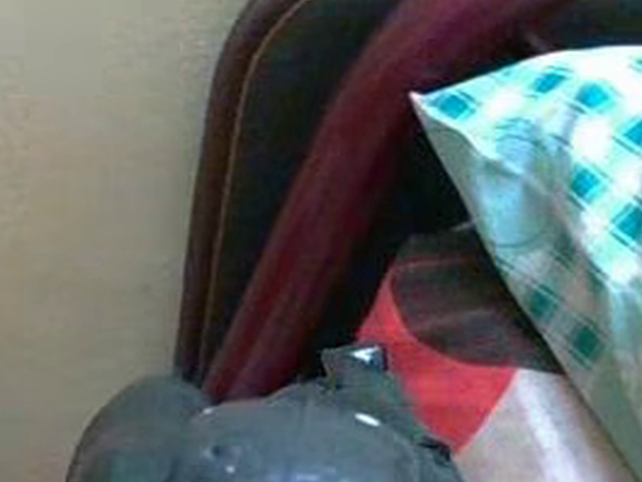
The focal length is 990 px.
[INFO] real distance the spot at pixel (1, 213) to the spot at pixel (504, 307): 13.2 inches.
[INFO] est. distance the spot at pixel (609, 18) to the spot at pixel (164, 295): 13.3 inches.
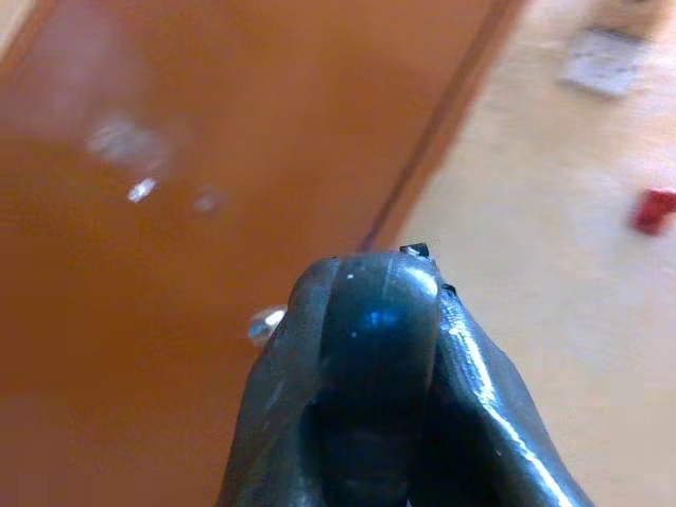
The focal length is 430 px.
[INFO] real distance the dark rod at pixel (376, 350) to the spot at pixel (228, 470): 1.0 inches.
[INFO] est. distance the spot at pixel (481, 369) to the spot at pixel (416, 334): 0.5 inches.
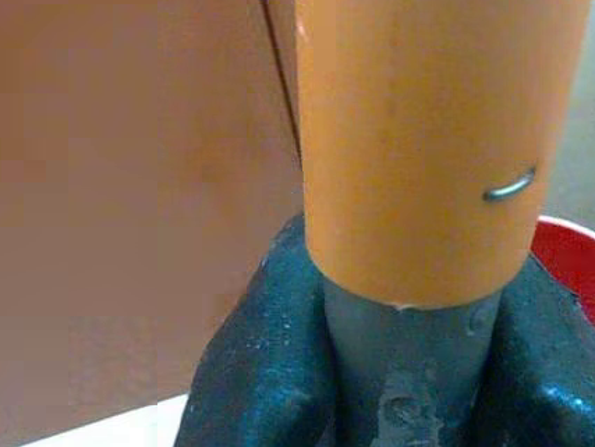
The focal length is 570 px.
[INFO] real distance the spot at pixel (257, 155) to the orange grip sleeve at pixel (441, 80): 25.6 inches.
[INFO] est. distance the spot at pixel (240, 353) to the spot at pixel (255, 17): 22.3 inches.
